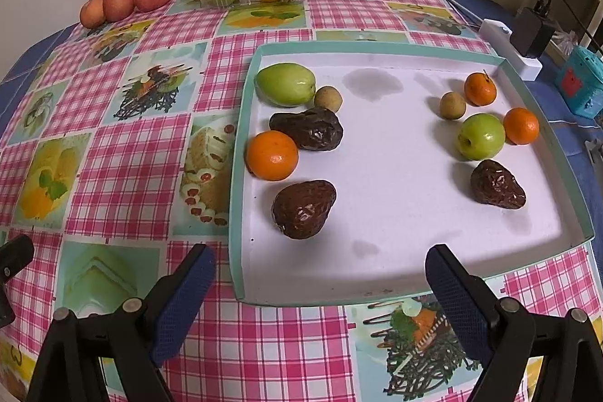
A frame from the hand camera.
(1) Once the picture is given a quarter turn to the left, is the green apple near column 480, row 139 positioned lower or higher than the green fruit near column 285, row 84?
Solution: Higher.
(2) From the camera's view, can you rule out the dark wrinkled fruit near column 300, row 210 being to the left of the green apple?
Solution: No.
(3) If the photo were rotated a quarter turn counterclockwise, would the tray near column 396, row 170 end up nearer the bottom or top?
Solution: Top.
